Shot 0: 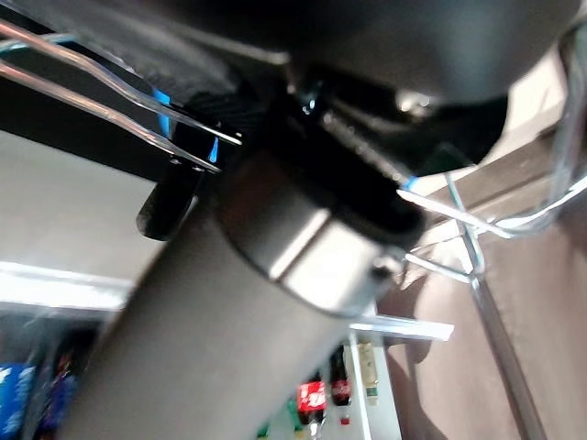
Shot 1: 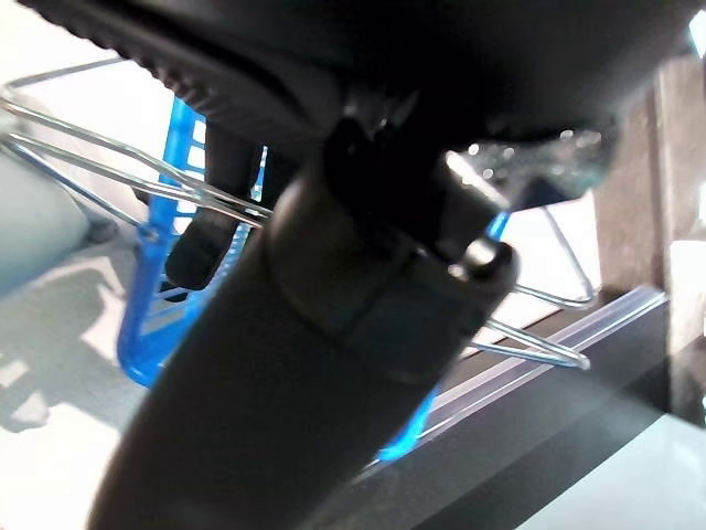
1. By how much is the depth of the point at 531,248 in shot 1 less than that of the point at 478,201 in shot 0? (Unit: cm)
28.7 cm.
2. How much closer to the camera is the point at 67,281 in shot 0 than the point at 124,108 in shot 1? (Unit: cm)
11.2 cm.
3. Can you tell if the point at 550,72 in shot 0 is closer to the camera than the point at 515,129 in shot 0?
Yes.
